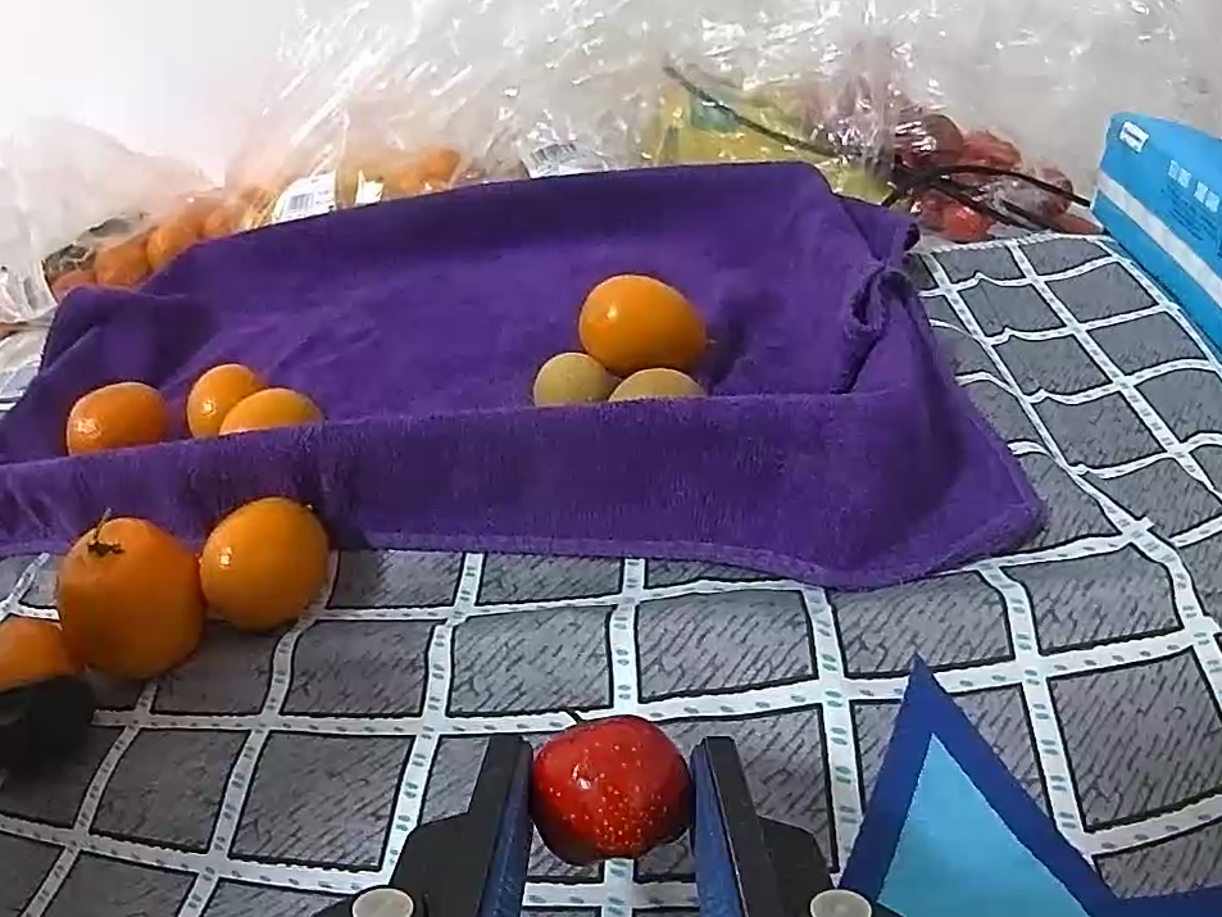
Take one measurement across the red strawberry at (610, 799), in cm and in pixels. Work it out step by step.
True size ~ 2.0 cm
Edge pixels: (602, 718), (617, 859)
Size in pixels = sqrt((617 - 602)**2 + (859 - 718)**2) = 142 px
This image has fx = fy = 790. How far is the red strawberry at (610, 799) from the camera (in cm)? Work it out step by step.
Distance from the camera = focal length * true size / size in pixels = 790 * 2.0 / 142 = 11.1 cm
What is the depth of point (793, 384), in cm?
22.5
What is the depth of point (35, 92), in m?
0.427
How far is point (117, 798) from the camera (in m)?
0.156
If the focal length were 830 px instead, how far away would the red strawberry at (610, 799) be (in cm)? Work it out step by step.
Distance from the camera = focal length * true size / size in pixels = 830 * 2.0 / 142 = 11.7 cm
